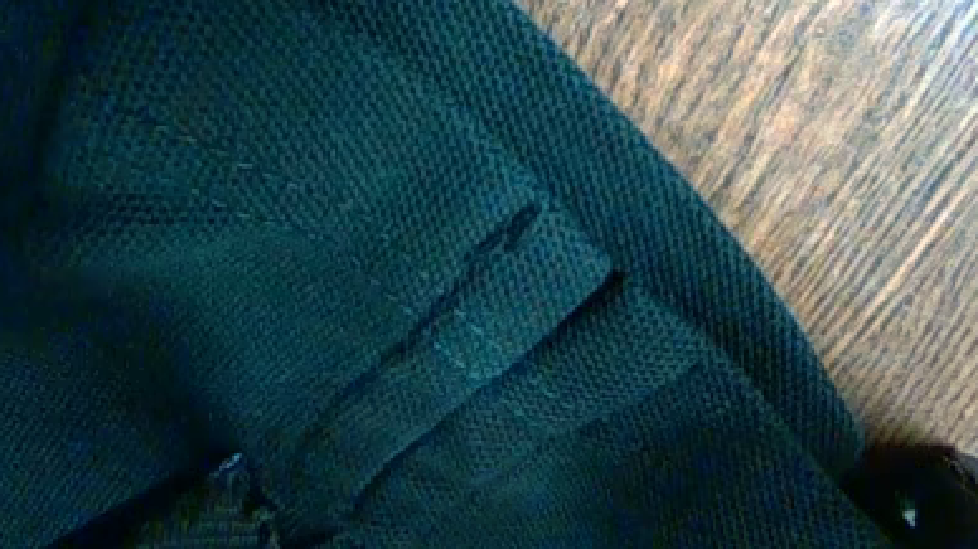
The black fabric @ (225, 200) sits 7.3 cm from the camera.
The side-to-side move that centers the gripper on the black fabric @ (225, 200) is 3.2 cm to the left.
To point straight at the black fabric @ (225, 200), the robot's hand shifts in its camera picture up.
